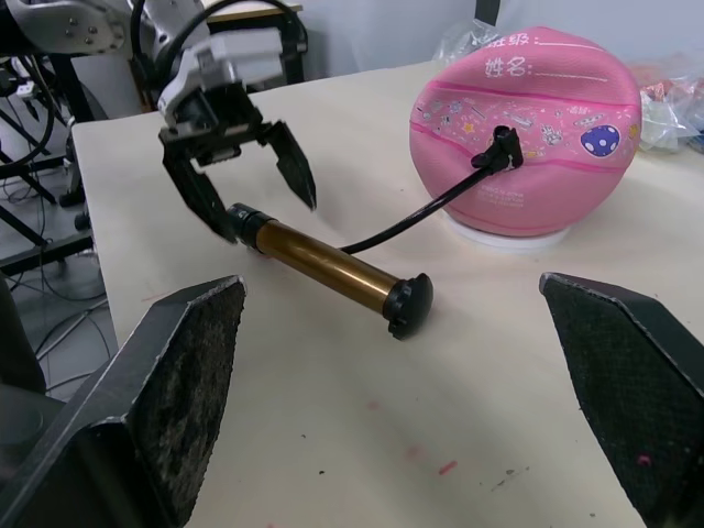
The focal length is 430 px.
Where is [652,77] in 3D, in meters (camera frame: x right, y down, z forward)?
(0.398, -0.241, 0.558)

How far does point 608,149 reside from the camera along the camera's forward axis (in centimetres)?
27.8

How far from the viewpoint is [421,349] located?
0.881 ft

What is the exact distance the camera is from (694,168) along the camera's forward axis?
0.47m

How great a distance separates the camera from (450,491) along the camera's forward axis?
20.0 cm

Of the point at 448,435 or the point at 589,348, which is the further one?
the point at 448,435

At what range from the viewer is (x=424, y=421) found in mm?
229

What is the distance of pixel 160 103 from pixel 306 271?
14.9cm

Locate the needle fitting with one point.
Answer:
[504, 143]

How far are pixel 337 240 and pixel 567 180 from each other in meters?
0.18

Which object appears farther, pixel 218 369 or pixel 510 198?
pixel 510 198

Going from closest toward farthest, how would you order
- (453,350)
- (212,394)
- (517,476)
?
(212,394)
(517,476)
(453,350)

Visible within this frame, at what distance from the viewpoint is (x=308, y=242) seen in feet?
1.02

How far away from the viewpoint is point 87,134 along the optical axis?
61.9 cm

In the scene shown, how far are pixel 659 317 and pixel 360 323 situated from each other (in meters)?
0.23

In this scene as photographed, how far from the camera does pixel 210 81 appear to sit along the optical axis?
0.27m

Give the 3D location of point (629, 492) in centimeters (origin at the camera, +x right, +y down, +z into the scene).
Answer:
(4.7, 3.9, 7.1)

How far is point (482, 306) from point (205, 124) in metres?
0.23
